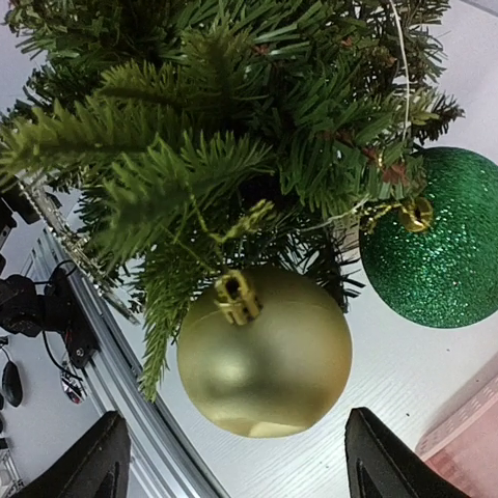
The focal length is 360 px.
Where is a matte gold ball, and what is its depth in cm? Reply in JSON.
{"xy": [264, 378], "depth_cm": 9.4}
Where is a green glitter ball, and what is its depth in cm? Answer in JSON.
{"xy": [448, 275], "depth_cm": 11.0}
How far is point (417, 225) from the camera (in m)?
0.11
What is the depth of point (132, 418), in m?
0.47
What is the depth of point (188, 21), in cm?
10.7
